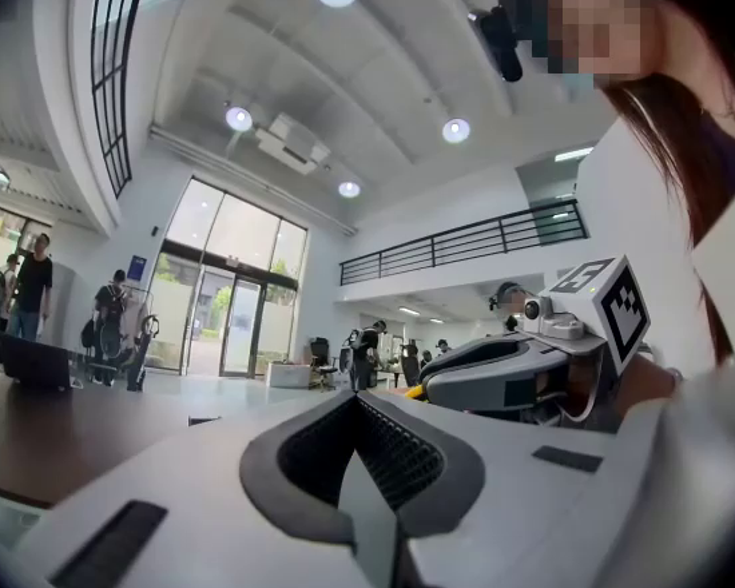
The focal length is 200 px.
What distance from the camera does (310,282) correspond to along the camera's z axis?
542.3cm

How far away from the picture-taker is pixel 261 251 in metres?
4.597

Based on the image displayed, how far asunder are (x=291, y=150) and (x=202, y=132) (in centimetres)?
248.3

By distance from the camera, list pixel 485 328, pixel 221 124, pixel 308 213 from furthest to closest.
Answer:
pixel 485 328 > pixel 308 213 > pixel 221 124

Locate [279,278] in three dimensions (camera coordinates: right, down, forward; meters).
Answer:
(-2.242, -0.397, 4.880)

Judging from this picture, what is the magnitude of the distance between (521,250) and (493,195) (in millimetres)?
1469

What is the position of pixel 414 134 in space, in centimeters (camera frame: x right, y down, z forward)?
(119.2, -383.3, 406.5)

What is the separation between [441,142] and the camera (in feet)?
13.638

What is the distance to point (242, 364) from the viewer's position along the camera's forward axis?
3.993 meters

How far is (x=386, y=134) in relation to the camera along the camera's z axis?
4088 mm

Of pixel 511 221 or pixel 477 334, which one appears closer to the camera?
pixel 511 221

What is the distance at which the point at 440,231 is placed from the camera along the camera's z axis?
172.26 inches

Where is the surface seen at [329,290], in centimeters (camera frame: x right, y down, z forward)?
(-112.1, -9.9, 586.0)

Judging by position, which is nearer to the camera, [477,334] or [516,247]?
[516,247]

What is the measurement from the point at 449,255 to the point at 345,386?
12.547 ft

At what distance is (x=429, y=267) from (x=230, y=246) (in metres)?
4.574

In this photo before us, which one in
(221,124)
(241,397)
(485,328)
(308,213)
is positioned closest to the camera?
(241,397)

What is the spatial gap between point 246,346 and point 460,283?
484.0 cm

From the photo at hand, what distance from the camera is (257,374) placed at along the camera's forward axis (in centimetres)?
417.0

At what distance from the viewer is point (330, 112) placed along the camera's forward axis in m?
3.550

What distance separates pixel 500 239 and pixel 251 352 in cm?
583.7

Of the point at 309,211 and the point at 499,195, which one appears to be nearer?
the point at 499,195

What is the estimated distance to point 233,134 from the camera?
3510 mm
